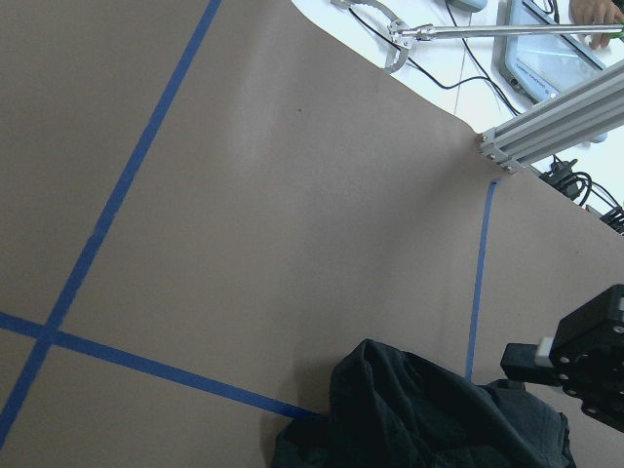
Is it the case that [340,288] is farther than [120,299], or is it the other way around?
[340,288]

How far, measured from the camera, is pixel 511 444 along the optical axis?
17.01 inches

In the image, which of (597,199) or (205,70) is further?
(597,199)

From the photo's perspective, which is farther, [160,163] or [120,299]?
[160,163]

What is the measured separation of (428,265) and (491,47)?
572mm

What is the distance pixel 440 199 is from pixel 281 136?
8.31 inches

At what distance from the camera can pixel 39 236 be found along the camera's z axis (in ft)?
1.090

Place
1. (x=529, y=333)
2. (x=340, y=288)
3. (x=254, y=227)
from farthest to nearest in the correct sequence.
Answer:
(x=529, y=333) > (x=340, y=288) > (x=254, y=227)

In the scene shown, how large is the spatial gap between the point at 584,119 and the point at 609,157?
1.928ft

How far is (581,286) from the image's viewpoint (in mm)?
638

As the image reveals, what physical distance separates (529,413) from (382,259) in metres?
0.224

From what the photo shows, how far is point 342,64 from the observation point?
1.708 ft

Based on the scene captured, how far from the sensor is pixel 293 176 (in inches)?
17.79

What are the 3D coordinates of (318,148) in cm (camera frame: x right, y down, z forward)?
(0.6, -9.2, 47.5)

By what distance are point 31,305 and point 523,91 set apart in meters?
0.864

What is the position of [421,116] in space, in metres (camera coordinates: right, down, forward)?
(0.135, -0.149, 0.562)

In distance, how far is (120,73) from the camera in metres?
0.392

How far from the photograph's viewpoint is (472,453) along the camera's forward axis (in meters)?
0.431

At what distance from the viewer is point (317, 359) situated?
0.418 meters

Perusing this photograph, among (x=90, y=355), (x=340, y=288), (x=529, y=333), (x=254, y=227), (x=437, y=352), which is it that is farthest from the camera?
(x=529, y=333)

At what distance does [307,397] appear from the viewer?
0.406 m

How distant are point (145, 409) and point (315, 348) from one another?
0.502 ft

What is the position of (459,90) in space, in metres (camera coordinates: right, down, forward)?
(0.254, -0.253, 0.784)
